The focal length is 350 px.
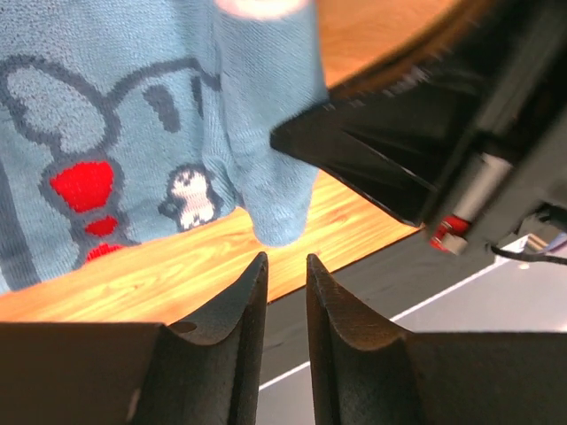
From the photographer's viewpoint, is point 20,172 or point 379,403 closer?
point 379,403

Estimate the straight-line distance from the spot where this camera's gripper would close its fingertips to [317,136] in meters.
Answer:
0.056

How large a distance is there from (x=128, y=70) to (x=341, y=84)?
101 mm

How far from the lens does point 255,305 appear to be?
0.091 m

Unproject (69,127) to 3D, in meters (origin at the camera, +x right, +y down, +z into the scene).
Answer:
(-0.103, -0.041, 0.159)

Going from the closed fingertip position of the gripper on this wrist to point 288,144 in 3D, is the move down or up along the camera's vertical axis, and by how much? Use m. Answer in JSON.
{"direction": "up", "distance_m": 0.053}

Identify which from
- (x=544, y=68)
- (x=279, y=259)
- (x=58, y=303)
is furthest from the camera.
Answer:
(x=279, y=259)

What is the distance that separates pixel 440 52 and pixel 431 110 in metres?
0.022

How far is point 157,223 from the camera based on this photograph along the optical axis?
7.33 inches

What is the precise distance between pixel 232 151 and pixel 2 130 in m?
0.102

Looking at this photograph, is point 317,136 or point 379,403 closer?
point 379,403

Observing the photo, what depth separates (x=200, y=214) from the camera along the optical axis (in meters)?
0.195

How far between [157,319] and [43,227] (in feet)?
0.410

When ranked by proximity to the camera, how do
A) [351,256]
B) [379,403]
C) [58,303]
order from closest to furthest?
[379,403] → [58,303] → [351,256]

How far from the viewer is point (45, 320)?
228mm

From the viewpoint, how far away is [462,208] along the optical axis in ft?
0.392

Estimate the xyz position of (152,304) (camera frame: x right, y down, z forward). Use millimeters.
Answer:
(-101, 66, 255)

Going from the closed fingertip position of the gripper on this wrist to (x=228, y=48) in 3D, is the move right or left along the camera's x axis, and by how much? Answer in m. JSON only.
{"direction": "left", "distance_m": 0.024}

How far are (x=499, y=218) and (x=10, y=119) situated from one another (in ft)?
0.661

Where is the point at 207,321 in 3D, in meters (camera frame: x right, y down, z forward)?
(-0.018, 0.024, 0.077)

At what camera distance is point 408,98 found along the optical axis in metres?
0.118

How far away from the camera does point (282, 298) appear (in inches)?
12.06

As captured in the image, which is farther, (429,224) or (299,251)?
(299,251)

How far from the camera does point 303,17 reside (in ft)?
0.432

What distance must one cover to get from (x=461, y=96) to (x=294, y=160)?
0.082m

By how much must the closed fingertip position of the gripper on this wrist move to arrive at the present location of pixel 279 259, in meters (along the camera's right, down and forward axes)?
(-0.007, 0.016, 0.129)

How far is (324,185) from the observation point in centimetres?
25.1
